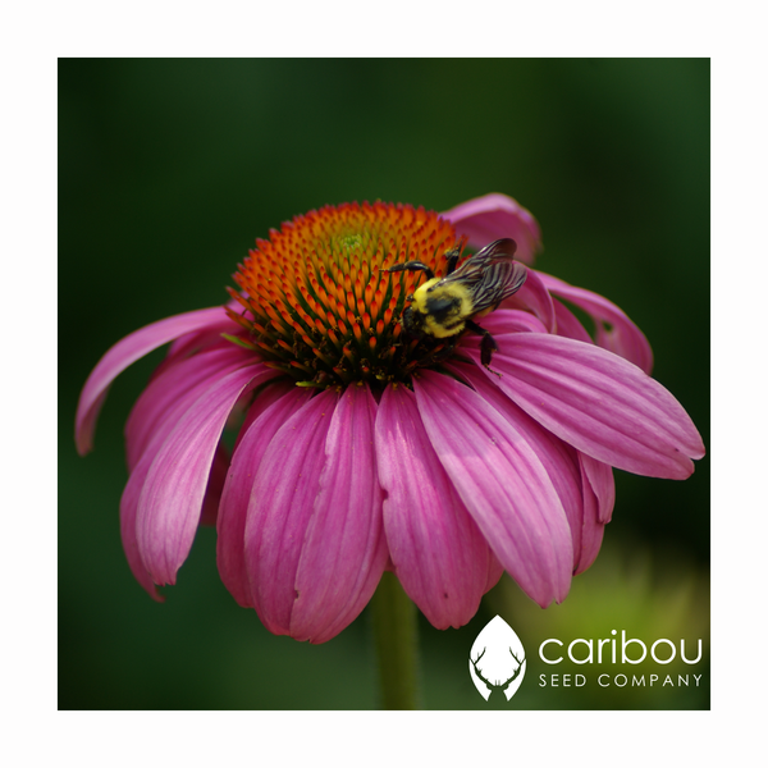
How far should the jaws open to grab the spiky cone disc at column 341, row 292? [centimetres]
3.4 cm.

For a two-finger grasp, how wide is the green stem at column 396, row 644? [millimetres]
6 mm.

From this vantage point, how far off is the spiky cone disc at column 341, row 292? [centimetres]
15.5 cm.

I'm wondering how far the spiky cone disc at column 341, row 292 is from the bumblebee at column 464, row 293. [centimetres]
1.7 cm.

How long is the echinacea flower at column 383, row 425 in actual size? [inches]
3.1 in.

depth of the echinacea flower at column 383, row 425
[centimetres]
14.5 cm.

